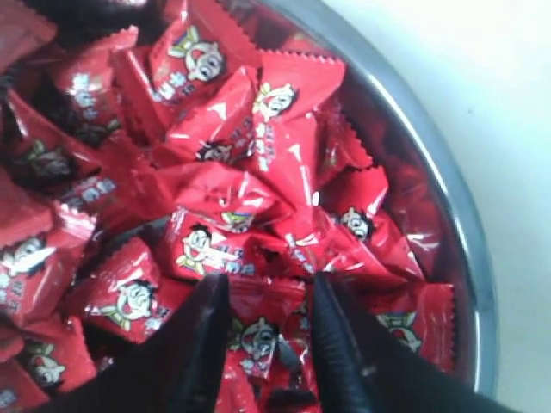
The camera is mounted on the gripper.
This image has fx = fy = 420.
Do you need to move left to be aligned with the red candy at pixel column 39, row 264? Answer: yes
